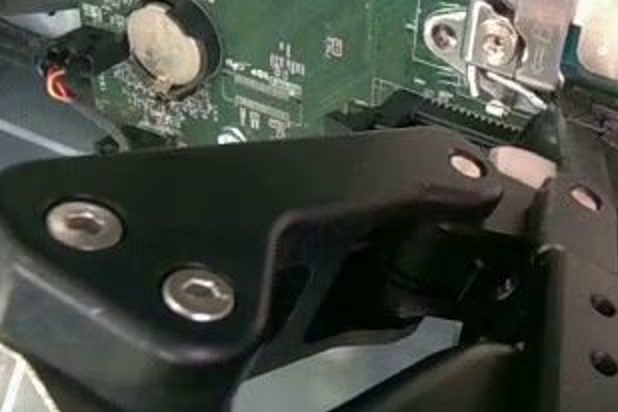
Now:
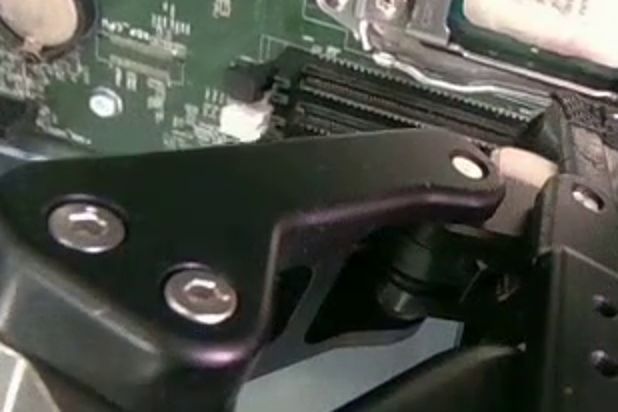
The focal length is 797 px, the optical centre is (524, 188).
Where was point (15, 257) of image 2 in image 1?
on the gripper
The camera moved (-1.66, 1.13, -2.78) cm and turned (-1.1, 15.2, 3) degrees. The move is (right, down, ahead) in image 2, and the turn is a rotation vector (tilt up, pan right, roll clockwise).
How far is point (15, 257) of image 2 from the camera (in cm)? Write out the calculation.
Same point in image 1: it moves with the camera, so can't triangulate
Estimated depth: about 6.4 cm
